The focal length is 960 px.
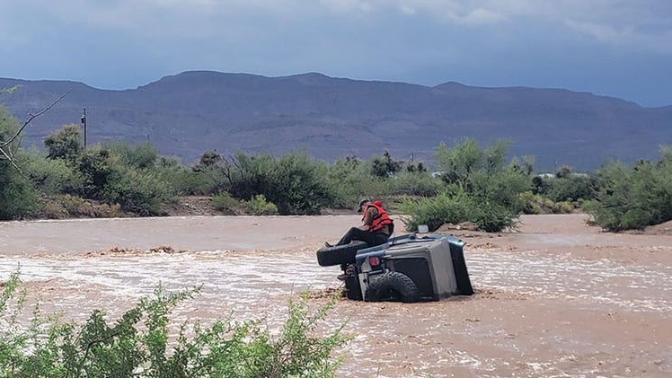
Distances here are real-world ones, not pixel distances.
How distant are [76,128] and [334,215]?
54.2ft

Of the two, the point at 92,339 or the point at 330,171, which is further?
the point at 330,171

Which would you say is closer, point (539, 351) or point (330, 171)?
point (539, 351)

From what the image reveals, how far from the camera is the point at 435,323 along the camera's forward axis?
13.6 meters

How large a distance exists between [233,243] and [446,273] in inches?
618

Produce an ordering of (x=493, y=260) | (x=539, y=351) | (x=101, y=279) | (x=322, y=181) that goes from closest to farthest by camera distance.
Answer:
(x=539, y=351) → (x=101, y=279) → (x=493, y=260) → (x=322, y=181)

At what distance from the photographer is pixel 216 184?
56092mm

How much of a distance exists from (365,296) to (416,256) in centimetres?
104

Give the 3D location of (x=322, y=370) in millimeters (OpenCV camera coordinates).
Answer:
(-61, 854, 4523)

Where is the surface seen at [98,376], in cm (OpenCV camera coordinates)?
(-110, 87, 437)

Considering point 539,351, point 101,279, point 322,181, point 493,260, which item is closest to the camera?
point 539,351

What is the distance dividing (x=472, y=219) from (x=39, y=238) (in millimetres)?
14972

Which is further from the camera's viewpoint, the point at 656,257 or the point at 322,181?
the point at 322,181

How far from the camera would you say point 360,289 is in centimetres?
1569

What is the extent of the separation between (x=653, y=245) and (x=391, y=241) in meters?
16.6

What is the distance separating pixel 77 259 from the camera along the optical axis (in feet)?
76.9

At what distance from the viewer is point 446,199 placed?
35.2 meters

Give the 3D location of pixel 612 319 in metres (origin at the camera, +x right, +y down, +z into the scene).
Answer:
(4.02, 1.91, 14.40)

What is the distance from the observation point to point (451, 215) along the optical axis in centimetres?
3473

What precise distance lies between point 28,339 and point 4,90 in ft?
4.67

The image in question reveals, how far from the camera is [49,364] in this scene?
14.6ft

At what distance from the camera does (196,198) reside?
175ft

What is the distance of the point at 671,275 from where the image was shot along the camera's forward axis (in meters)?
21.4
